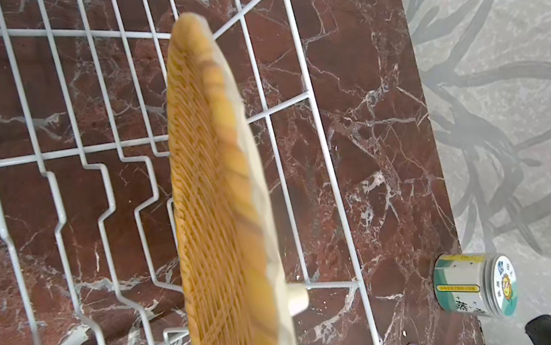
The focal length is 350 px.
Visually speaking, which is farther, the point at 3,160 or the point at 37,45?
the point at 37,45

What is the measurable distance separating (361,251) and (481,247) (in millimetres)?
337

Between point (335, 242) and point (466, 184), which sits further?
point (466, 184)

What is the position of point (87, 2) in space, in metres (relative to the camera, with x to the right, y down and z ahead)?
(-0.155, -0.131, 0.302)

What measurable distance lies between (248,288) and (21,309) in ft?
0.83

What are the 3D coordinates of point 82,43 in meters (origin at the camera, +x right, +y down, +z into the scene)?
(-0.154, -0.097, 0.294)

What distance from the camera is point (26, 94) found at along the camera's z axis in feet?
0.87

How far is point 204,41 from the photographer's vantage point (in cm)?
8.6

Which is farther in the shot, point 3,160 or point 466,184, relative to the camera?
point 466,184

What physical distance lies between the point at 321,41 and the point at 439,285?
372 mm

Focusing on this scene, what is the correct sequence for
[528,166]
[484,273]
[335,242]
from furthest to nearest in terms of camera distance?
[528,166]
[484,273]
[335,242]

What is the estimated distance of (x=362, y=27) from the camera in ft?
1.74

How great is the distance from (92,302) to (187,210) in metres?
0.15

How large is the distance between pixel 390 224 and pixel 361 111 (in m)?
0.15

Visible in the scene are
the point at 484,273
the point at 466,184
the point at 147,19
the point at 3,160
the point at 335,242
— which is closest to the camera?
the point at 3,160

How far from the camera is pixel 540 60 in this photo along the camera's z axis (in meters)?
0.54

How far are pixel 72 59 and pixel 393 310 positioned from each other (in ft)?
1.46

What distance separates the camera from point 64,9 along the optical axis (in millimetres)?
291

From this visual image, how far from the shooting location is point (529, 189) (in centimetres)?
57.0

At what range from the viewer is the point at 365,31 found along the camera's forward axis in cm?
53.1

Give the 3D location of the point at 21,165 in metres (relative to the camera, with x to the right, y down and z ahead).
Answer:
(-0.178, -0.004, 0.256)

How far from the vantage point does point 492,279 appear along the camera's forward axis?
1.524 ft

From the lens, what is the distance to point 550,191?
549mm
